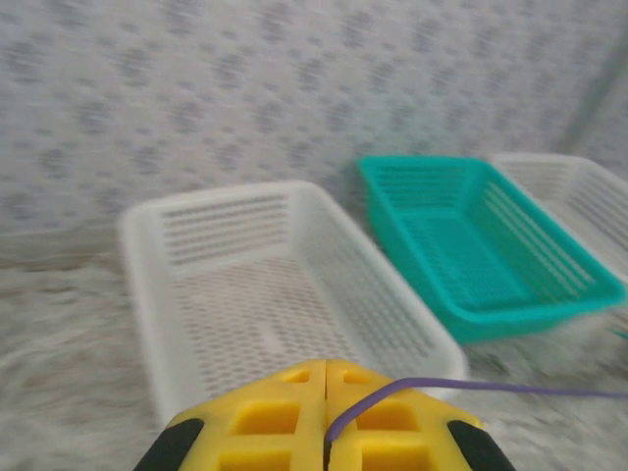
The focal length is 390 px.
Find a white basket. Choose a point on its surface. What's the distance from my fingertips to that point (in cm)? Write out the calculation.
Where the fingertips would meet: pixel (324, 380), depth ≈ 9.3 cm
White basket: pixel (256, 280), depth ≈ 52.9 cm
Forward = object depth − fingertip depth = 52.9 − 9.3 = 43.6 cm
Right of the fingertips ≈ -8.7 cm
Down from the fingertips ≈ 2.5 cm
Distance = √(forward² + right² + down²) = √(43.6² + (-8.7)² + 2.5²) = 44.5 cm
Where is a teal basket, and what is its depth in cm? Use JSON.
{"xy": [492, 264], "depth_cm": 63.8}
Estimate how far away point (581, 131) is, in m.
0.796
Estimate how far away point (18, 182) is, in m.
0.512
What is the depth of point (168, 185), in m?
0.589
